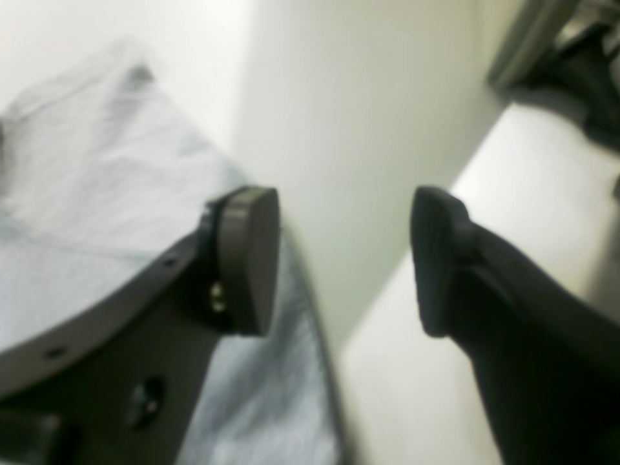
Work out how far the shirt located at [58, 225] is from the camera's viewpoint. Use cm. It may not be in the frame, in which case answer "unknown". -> about 24.6cm
